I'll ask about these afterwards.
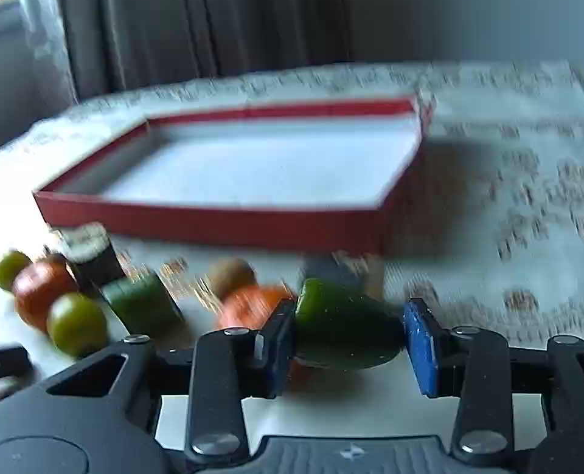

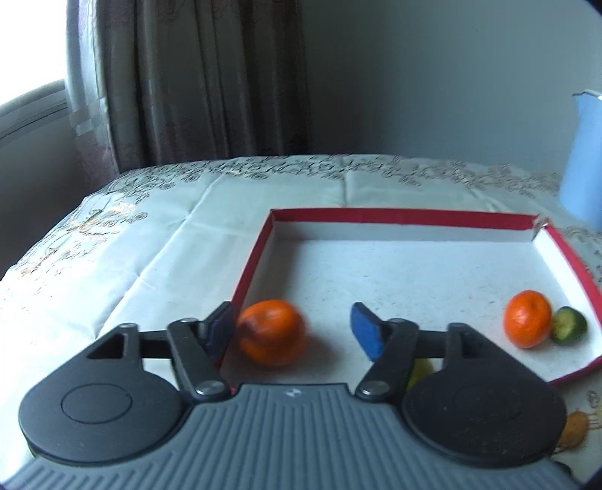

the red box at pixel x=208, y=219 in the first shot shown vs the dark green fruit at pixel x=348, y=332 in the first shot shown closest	the dark green fruit
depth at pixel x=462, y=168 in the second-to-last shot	33.2 centimetres
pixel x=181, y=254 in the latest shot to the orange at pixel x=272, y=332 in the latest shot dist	16.7 centimetres
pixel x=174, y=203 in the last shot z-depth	38.3 centimetres
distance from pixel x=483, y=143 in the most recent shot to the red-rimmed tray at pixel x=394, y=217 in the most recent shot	90.0 centimetres
